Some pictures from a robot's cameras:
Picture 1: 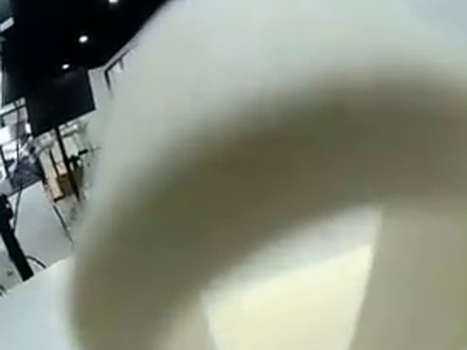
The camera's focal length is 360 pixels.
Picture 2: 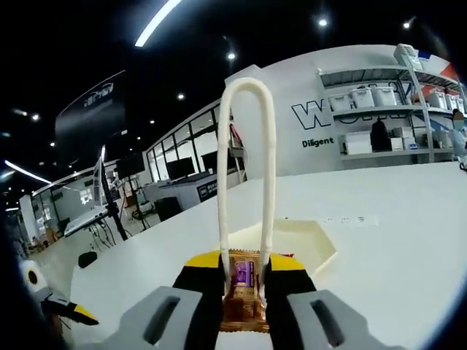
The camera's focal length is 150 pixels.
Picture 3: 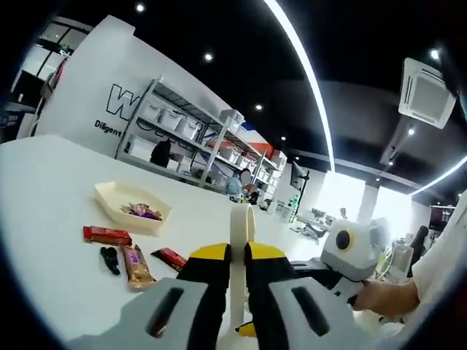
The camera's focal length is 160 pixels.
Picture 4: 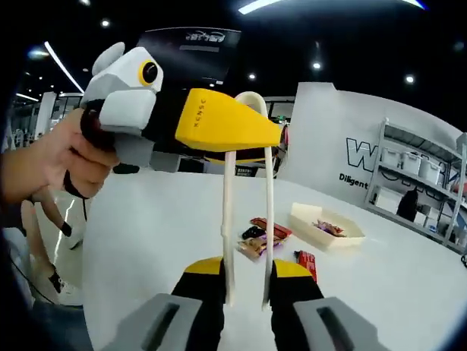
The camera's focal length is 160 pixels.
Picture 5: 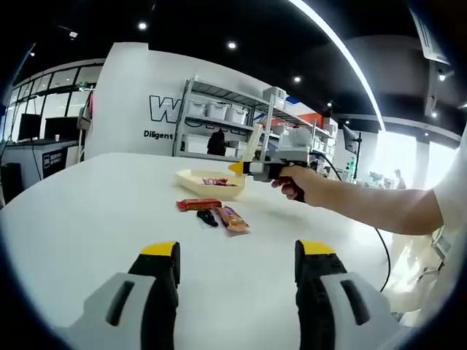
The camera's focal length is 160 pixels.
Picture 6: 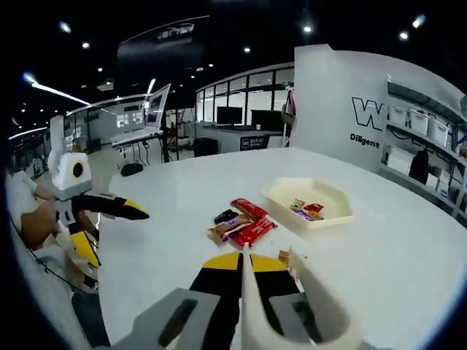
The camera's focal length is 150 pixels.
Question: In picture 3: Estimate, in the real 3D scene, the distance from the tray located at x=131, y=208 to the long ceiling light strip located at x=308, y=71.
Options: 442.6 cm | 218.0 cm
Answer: 218.0 cm

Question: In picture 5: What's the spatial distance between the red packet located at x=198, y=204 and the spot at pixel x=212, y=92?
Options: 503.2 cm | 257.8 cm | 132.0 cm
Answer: 257.8 cm

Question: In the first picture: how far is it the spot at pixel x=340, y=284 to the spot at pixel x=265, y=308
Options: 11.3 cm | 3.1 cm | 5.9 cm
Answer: 5.9 cm

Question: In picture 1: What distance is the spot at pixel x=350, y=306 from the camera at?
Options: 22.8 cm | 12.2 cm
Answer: 22.8 cm

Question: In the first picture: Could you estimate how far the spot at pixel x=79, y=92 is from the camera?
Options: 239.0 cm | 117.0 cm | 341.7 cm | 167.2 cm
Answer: 239.0 cm

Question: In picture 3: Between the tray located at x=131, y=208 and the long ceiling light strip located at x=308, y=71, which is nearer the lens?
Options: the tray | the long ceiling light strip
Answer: the tray

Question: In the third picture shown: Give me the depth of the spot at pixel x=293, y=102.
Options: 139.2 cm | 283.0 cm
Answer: 283.0 cm

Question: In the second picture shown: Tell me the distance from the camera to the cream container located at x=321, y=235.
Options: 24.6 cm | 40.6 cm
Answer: 24.6 cm

